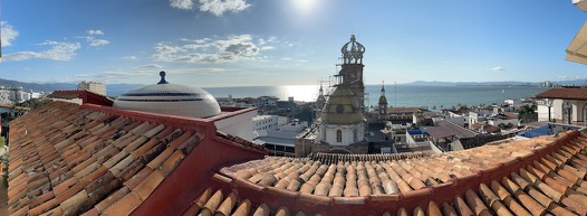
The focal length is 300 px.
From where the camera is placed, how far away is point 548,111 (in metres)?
34.1

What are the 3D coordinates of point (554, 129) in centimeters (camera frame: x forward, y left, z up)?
(1904, -1717, -139)

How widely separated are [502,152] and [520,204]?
1698mm

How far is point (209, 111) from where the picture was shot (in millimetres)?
7928

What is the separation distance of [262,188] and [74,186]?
2253mm

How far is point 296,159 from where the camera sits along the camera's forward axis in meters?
5.79

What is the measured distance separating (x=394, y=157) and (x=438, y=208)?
468 inches

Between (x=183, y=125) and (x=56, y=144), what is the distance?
3.51m

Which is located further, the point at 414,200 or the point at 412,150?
the point at 412,150

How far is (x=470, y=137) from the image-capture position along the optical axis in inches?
948

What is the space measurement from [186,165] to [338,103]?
2633 cm

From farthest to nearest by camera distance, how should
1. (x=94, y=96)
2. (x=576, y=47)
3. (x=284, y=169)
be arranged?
(x=94, y=96)
(x=576, y=47)
(x=284, y=169)

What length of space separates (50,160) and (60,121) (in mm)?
3756

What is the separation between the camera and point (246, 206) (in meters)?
2.86

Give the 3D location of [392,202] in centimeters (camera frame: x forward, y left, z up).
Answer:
(279, -93, -88)

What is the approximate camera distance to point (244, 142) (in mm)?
4391

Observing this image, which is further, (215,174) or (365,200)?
(215,174)

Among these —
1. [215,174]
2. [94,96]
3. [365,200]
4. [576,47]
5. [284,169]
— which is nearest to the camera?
[365,200]

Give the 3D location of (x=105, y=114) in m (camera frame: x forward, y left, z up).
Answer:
(6.51, 3.86, -0.14)

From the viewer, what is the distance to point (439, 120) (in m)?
46.5

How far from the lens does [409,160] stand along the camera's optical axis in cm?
555

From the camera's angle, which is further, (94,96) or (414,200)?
(94,96)

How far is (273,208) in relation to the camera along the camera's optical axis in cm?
289
